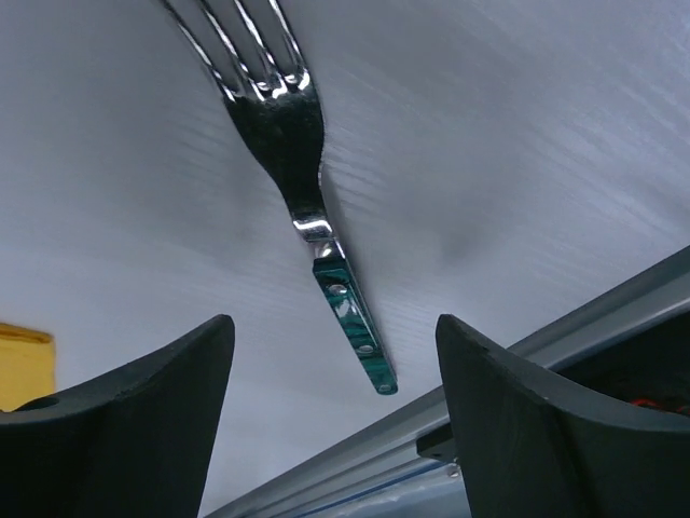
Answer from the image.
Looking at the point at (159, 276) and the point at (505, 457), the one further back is the point at (159, 276).
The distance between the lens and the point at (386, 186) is 12.5 cm.
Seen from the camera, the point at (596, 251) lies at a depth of 14.7 cm.
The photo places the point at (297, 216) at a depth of 12.9 cm.
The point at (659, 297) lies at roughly 16.5 cm from the camera.
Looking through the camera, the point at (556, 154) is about 11.6 cm away.
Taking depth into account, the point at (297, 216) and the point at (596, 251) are 10.5 cm apart.
